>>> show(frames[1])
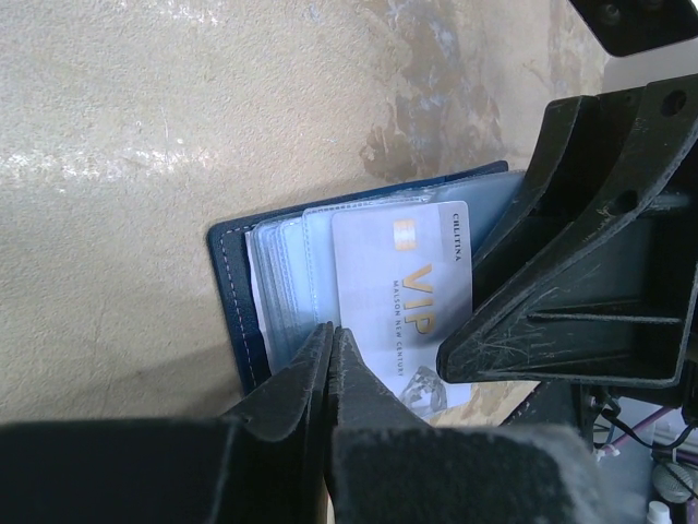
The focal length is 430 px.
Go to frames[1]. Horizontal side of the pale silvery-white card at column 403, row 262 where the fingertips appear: left
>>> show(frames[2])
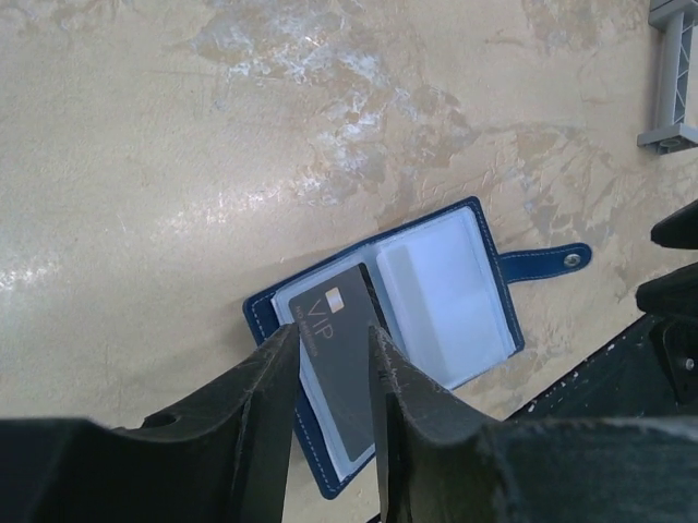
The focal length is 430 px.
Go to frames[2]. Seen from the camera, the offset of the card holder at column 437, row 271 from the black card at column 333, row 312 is 5.6 cm right, 2.0 cm up and 2.5 cm forward.
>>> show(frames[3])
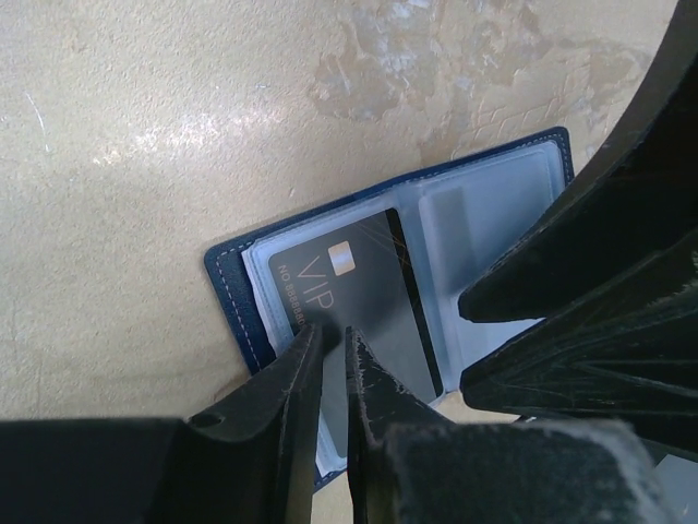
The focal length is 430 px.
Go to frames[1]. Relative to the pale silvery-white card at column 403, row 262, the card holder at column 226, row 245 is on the left in the image.
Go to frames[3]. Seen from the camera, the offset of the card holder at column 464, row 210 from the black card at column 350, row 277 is 4.8 cm right, 2.8 cm up and 2.4 cm forward.
